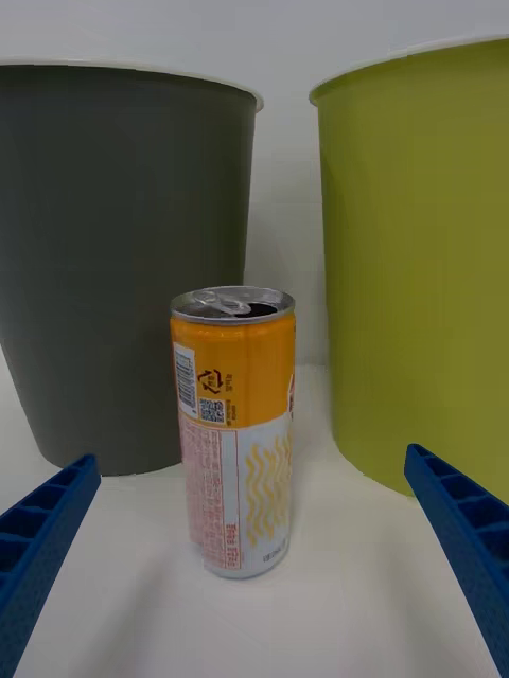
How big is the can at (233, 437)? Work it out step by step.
True size ~ 14.1 cm
Opposite edges: (233, 286), (233, 577)
Apparent size = 577 - 286 = 291 px
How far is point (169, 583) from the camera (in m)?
0.201
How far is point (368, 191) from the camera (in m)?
0.204
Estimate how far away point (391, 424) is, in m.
0.247
